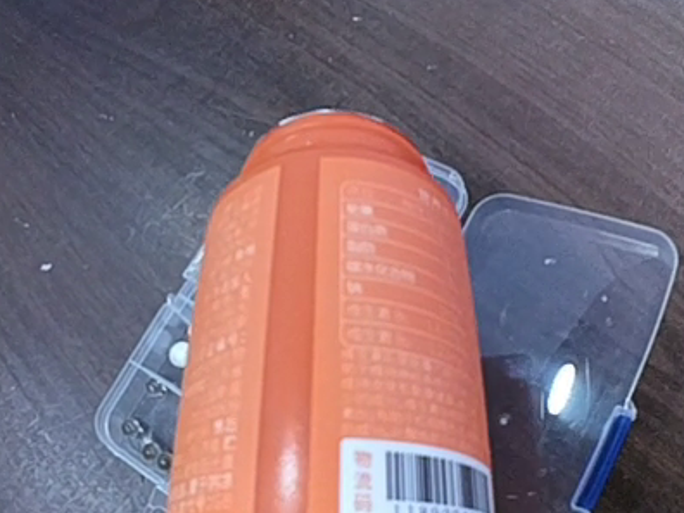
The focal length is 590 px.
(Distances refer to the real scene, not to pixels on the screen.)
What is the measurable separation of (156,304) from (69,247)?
4.6 cm

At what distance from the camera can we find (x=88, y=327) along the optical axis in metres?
0.192

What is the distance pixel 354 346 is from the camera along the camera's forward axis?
7.7cm

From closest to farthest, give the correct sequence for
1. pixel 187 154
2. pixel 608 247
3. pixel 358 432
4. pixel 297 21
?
pixel 358 432, pixel 608 247, pixel 187 154, pixel 297 21

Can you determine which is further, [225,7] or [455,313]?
[225,7]

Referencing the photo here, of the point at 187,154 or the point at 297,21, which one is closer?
the point at 187,154

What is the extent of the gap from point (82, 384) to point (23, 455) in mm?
34

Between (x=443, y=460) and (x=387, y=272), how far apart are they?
0.028m

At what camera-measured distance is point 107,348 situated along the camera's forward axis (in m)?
0.188

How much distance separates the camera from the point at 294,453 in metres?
0.068

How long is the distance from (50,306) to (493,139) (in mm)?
173

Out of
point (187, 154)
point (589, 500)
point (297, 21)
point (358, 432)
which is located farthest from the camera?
point (297, 21)

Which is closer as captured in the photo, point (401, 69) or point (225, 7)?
point (401, 69)

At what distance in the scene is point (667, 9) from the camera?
0.746 ft

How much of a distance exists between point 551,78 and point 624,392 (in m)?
0.132

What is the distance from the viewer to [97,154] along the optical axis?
0.222 m

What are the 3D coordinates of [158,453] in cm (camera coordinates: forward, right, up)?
(16.8, -5.7, -6.1)

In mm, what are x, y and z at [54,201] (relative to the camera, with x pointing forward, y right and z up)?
(216, -115, 24)

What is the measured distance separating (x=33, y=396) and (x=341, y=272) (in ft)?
0.507

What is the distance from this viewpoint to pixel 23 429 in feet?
0.586

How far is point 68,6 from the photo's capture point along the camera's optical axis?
26.8 cm

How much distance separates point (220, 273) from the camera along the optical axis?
9.4 cm

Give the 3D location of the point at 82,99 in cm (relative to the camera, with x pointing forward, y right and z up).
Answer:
(23.7, -11.4, 7.1)
